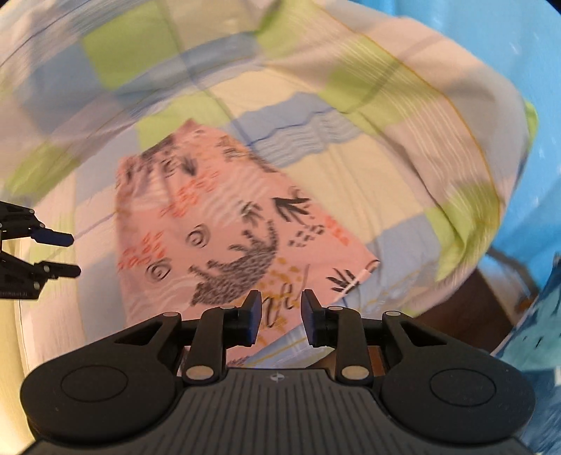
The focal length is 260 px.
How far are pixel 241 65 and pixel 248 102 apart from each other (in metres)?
0.165

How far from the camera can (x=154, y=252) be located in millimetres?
335

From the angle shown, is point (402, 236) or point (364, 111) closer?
point (402, 236)

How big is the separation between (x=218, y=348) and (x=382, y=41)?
0.434m

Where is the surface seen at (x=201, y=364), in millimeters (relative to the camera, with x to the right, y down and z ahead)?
(-20, 33, 61)

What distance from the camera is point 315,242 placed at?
0.324 m

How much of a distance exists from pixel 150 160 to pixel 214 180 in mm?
150

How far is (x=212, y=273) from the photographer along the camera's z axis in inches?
12.58

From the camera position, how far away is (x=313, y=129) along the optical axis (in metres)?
0.408

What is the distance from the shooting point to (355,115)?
407 mm

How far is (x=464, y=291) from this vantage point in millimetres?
655

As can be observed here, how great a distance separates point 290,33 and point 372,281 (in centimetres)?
51.0

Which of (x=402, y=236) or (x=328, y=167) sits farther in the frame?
(x=328, y=167)

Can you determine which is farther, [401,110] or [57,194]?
[57,194]

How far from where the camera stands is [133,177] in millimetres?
401

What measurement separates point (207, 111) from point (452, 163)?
44.4 centimetres

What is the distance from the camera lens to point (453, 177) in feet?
0.995

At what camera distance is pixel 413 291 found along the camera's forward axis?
1.154ft

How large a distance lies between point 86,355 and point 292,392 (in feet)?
0.179

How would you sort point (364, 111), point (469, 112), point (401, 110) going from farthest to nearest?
1. point (364, 111)
2. point (401, 110)
3. point (469, 112)

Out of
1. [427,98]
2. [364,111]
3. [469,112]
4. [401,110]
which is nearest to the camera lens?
[469,112]

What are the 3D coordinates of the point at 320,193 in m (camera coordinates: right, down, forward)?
(0.059, -0.061, 0.360)

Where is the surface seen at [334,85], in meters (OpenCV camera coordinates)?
(0.102, -0.274, 0.415)
